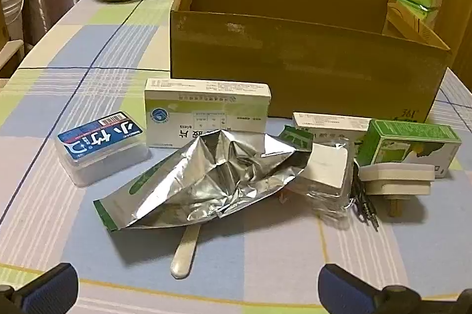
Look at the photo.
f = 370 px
If the cardboard box at (332,47) stays put, which way does the silver foil pouch go to reach it, right or left?
1. left 2. right
2. right
Please say whether the silver foil pouch is too wide for gripper fingers that open to 10 centimeters.
1. Yes 2. No
2. No
Which direction on screen, down or up, brings the cardboard box at (332,47) to the silver foil pouch?
1. down 2. up
1. down
